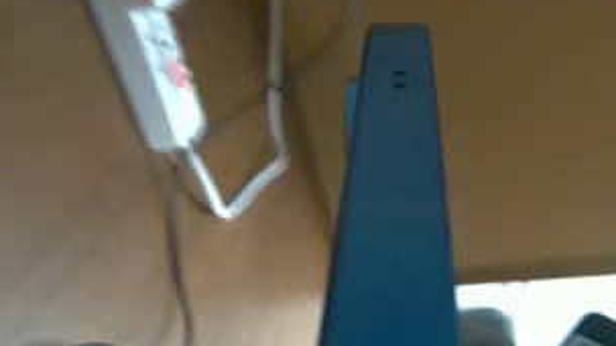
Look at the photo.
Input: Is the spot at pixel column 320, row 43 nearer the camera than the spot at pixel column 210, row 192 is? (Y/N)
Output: N
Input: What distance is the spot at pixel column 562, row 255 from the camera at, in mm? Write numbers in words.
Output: nine hundred seventeen millimetres
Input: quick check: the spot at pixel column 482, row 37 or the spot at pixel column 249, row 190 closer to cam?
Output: the spot at pixel column 249, row 190
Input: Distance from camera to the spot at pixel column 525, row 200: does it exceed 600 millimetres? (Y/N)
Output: Y
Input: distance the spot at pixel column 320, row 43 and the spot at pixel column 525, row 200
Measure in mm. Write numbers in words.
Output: three hundred fifty-one millimetres
